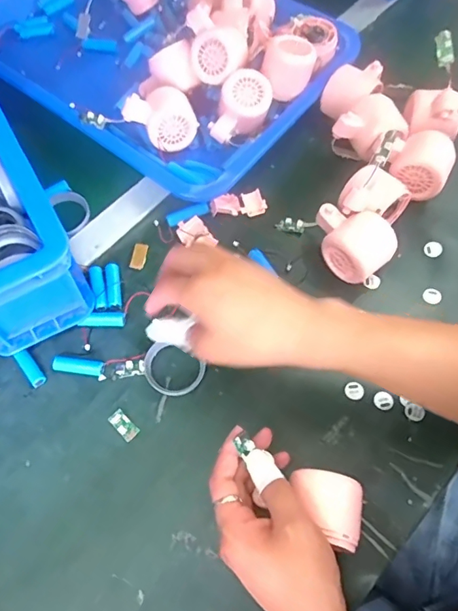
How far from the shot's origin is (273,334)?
36.2 centimetres

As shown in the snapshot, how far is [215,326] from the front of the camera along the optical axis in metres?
0.365

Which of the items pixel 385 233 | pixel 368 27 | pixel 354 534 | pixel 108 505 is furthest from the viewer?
pixel 368 27

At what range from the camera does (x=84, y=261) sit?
0.529 m

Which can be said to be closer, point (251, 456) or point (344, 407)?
point (251, 456)

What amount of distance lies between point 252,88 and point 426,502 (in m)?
0.449

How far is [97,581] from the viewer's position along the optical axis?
0.389 meters

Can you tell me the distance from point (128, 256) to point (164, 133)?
5.84 inches

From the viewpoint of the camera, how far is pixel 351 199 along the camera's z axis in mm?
483

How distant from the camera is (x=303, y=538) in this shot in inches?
12.89

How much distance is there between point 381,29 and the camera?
676 millimetres

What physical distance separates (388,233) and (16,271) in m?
0.342

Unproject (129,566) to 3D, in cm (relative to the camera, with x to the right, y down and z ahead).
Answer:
(-8.4, 21.9, 39.6)

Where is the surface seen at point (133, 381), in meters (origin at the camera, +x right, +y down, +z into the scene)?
(-0.093, 0.074, 0.463)

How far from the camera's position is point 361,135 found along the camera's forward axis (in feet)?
1.759

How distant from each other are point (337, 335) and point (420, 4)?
21.63 inches

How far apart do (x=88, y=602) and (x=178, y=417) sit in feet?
0.549

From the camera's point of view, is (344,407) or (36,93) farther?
(36,93)

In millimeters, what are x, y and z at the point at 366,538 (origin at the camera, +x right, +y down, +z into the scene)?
(112, 191, 399)

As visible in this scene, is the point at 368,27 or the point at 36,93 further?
the point at 368,27

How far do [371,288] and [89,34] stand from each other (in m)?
0.502

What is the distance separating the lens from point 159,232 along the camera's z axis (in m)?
0.534

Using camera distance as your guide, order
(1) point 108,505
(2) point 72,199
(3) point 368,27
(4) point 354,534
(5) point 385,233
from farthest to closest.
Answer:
(3) point 368,27, (2) point 72,199, (5) point 385,233, (1) point 108,505, (4) point 354,534
